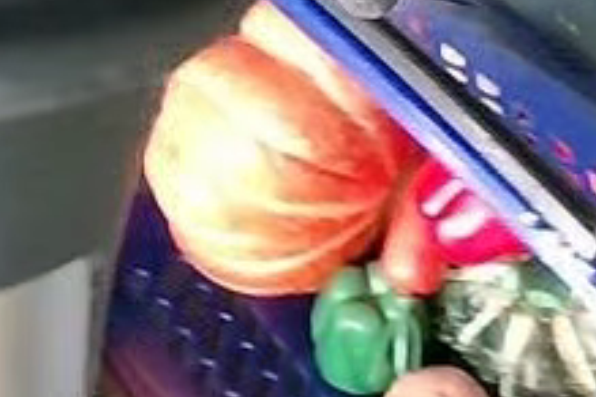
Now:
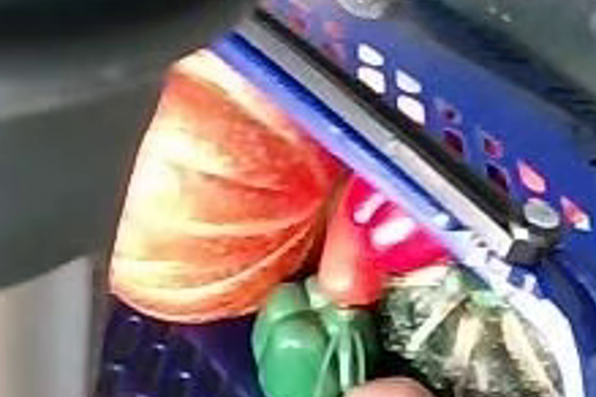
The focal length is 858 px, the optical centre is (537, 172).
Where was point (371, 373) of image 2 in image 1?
[425, 361]
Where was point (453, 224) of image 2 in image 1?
[539, 223]
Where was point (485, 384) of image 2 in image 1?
[534, 383]
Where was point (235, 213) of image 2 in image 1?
[310, 194]
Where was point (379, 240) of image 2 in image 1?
[447, 233]
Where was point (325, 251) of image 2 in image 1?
[389, 239]
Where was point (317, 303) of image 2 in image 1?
[377, 288]
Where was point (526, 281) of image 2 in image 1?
out of view
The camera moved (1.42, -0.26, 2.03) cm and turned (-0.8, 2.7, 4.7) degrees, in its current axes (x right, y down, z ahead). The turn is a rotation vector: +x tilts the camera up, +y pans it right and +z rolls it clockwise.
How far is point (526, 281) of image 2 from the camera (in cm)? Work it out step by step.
In image 1: out of view, so can't triangulate
Depth by eye ≈ 29.2 cm
